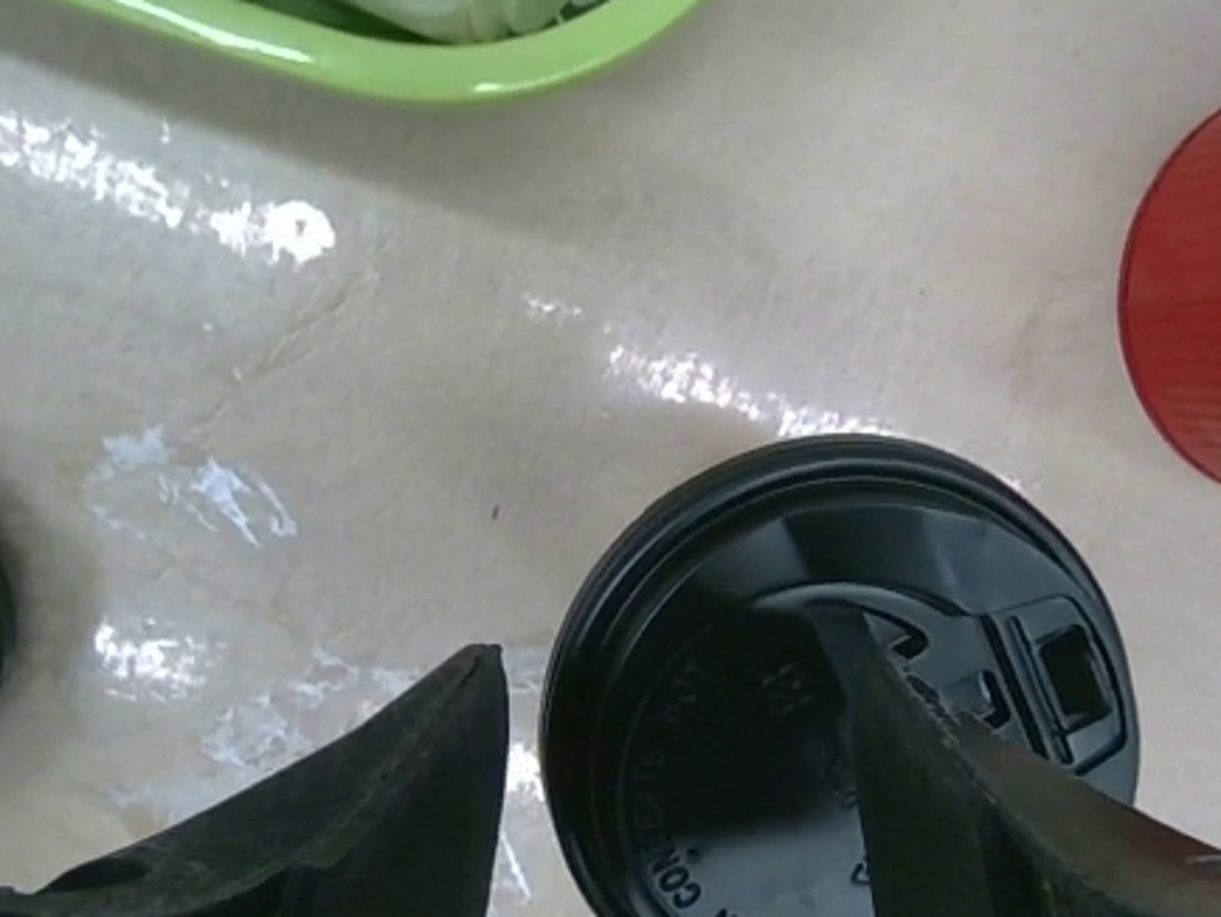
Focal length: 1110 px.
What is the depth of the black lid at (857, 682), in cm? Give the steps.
True span ≈ 8.6 cm
Endpoints: (598, 910), (1042, 521)
Span in pixels = √((1042 − 598)² + (910 − 521)²) = 590 px
Depth = focal length × true span ÷ span in pixels = 1110 × 8.6 ÷ 590 = 16.2 cm
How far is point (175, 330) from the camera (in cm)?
24.6
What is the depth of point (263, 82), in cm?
24.1
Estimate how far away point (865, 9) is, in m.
0.256
